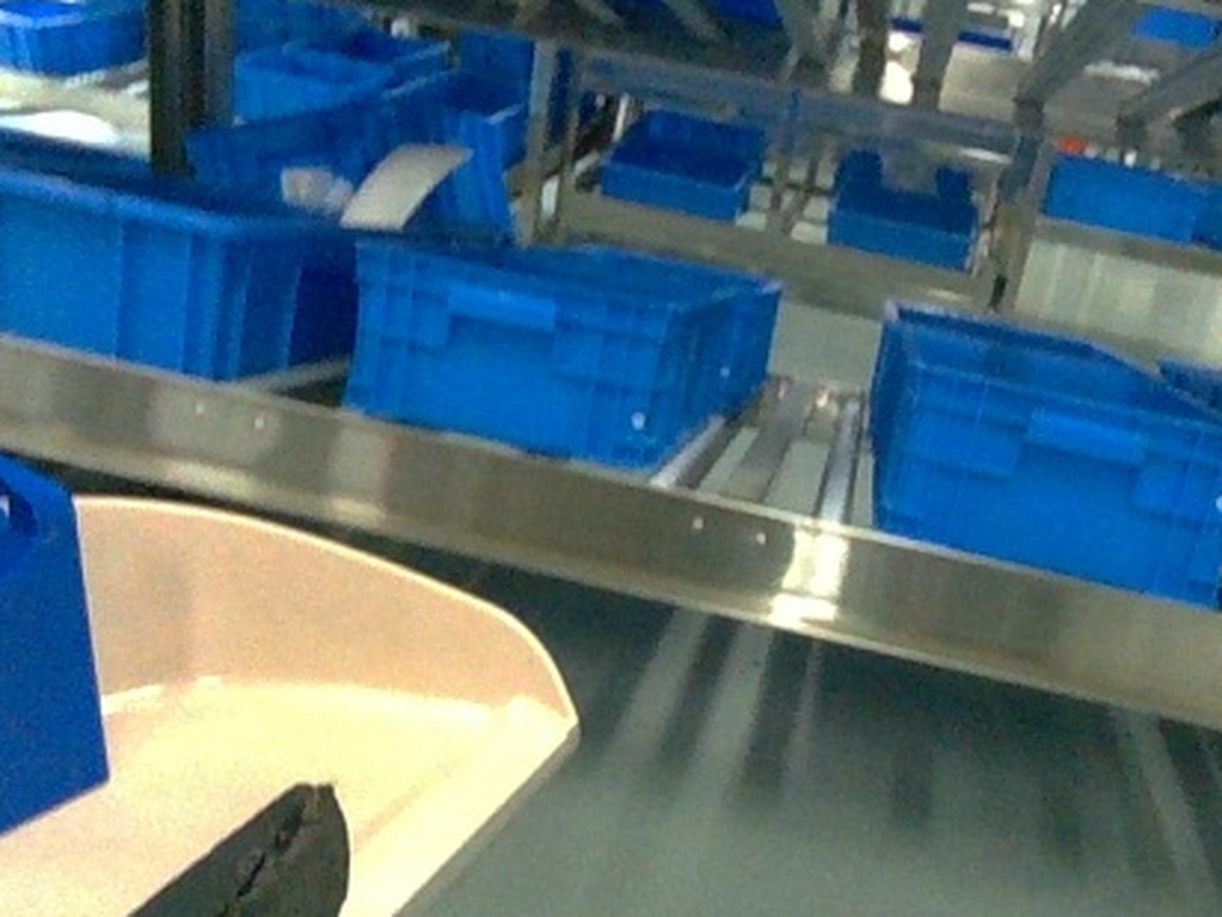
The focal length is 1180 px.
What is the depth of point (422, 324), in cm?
111.8
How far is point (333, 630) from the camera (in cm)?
33.8
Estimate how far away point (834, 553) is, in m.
1.020
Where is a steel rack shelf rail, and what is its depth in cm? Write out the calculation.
Location: (728, 562)
Endpoints: (696, 606), (720, 502)
Apparent span = √((720 - 696)² + (606 - 502)²) = 107 px
Real span ≈ 9.3 cm
Depth = focal length × real span / apparent span = 1180 × 9.3 / 107 = 102.6 cm
